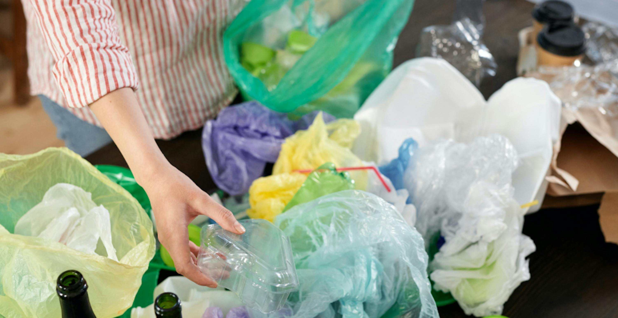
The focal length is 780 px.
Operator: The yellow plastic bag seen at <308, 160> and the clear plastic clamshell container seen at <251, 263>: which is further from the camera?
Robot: yellow plastic bag
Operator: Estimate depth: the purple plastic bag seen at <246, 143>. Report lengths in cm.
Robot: 117.2
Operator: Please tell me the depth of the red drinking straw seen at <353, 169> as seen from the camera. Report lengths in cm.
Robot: 108.6
